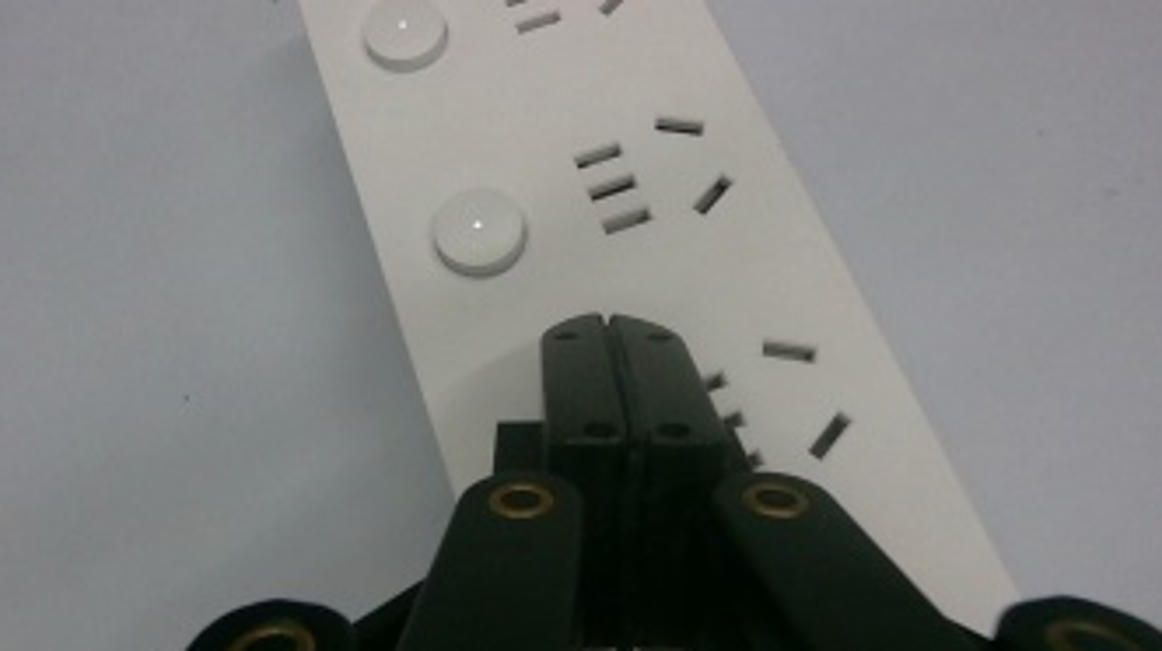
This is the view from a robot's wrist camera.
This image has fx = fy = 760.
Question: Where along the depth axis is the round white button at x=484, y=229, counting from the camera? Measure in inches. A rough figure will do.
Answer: 5

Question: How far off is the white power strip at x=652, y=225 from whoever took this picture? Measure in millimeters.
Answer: 122

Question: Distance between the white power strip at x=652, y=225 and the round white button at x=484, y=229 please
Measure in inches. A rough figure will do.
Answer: 1

